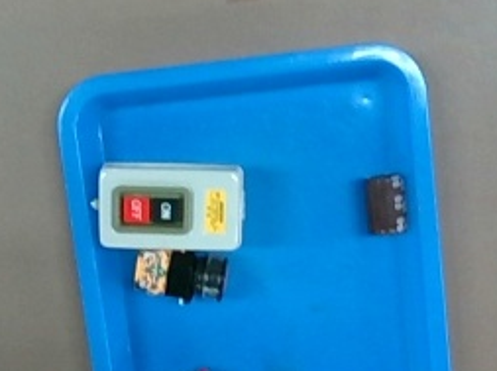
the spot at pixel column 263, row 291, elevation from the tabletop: 0 centimetres
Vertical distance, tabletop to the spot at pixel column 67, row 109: 3 centimetres
